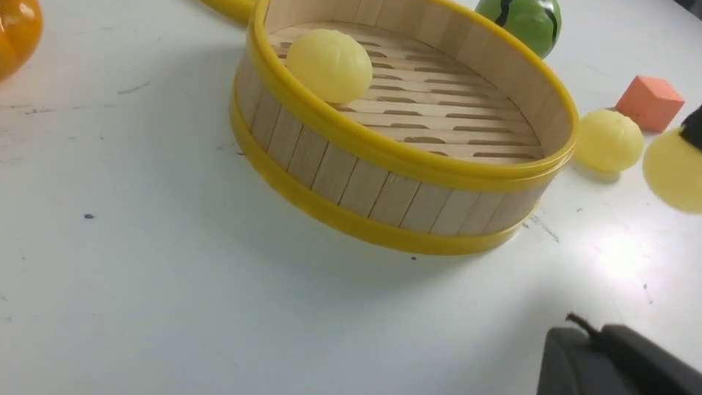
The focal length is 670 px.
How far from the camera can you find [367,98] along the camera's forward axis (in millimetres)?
425

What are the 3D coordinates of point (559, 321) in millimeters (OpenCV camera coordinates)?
(120, 72, 389)

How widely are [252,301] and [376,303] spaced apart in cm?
6.8

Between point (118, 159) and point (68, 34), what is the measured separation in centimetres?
12.5

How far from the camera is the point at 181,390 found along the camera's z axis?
27.8cm

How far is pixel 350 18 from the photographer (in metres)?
0.498

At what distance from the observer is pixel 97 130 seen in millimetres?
378

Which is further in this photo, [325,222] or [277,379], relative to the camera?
[325,222]

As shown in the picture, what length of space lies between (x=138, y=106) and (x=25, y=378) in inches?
7.63

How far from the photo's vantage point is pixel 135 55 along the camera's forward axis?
445 millimetres

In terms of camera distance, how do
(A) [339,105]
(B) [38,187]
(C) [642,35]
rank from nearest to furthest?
1. (B) [38,187]
2. (A) [339,105]
3. (C) [642,35]

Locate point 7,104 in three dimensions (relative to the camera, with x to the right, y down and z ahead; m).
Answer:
(-0.191, -0.052, 0.369)

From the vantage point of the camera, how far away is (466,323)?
363 mm

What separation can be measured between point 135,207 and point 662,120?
1.541ft

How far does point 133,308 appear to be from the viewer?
0.300 metres

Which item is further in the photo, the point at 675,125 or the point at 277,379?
the point at 675,125

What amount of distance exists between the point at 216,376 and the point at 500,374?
14.7cm

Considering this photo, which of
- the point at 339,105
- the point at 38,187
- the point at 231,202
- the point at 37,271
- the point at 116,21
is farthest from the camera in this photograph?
the point at 116,21

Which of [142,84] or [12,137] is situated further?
[142,84]

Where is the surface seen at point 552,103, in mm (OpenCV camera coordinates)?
(137, -64, 461)

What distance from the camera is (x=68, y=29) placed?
44.0 centimetres

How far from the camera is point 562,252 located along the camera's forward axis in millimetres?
442

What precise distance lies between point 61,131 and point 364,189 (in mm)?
171
